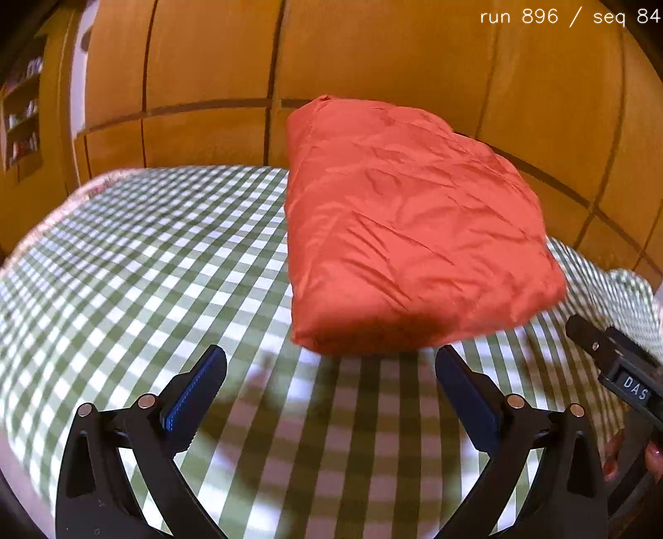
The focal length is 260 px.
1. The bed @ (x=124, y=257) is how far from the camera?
8.6 in from the camera.
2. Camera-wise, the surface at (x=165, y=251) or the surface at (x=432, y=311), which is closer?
The surface at (x=432, y=311) is closer.
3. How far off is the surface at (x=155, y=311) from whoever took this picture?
The camera is 6.9 in from the surface at (x=155, y=311).
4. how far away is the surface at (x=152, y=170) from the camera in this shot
Somewhere near 17.3 in.
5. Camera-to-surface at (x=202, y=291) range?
About 7.9 in from the camera.
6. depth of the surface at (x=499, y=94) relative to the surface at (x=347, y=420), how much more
Just about 8.0 in.
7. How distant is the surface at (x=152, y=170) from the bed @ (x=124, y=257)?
That's roughly 14.2 in.
